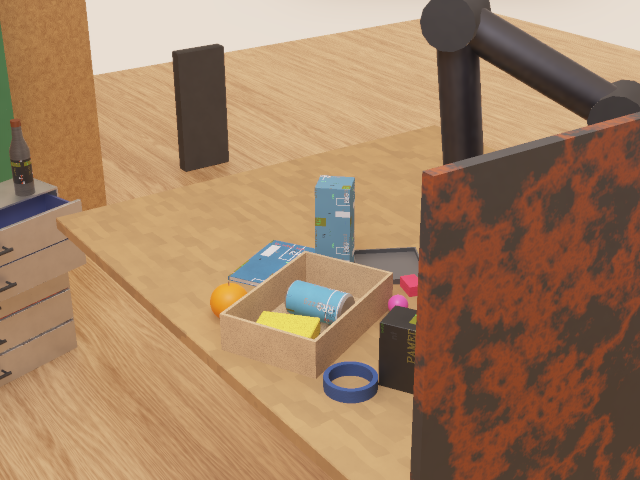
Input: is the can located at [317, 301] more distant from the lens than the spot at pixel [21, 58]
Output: No
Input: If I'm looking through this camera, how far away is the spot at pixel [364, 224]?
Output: 2.35 meters
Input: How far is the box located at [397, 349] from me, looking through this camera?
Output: 1.70 meters
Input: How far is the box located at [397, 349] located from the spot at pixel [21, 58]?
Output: 2.71 meters
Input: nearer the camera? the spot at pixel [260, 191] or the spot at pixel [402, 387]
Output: The spot at pixel [402, 387]
